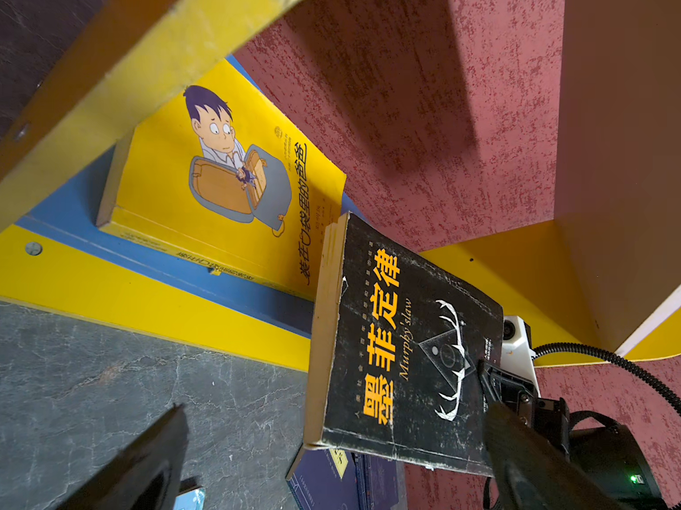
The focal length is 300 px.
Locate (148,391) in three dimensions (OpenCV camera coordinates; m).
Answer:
(-0.179, 0.119, 0.280)

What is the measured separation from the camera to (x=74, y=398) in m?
0.232

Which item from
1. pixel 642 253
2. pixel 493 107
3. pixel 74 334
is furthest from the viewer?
pixel 493 107

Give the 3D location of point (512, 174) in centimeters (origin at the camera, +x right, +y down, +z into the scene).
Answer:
(35.5, -15.6, 62.3)

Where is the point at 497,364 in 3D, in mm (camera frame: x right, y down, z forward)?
(149, 96, 289)

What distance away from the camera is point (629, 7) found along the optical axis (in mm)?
156

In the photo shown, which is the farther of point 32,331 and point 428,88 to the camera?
point 428,88

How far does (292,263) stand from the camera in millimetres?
241

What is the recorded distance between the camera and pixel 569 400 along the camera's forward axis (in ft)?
2.291

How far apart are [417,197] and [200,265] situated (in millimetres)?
582

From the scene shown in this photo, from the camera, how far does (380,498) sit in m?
0.570

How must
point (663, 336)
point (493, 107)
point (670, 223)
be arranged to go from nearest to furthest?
point (670, 223) < point (663, 336) < point (493, 107)

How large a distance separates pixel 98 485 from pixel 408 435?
18.1 cm

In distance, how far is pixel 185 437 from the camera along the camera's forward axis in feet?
0.310

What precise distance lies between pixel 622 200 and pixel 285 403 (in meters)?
0.428

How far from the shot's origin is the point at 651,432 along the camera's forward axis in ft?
2.039

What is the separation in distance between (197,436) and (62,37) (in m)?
0.385

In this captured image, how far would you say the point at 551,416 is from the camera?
0.930ft

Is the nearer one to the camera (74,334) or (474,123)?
(74,334)

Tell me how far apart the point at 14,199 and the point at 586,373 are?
945 mm

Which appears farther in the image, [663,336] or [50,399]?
[663,336]

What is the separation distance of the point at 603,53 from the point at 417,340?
0.705ft

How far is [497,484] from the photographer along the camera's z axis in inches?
3.51
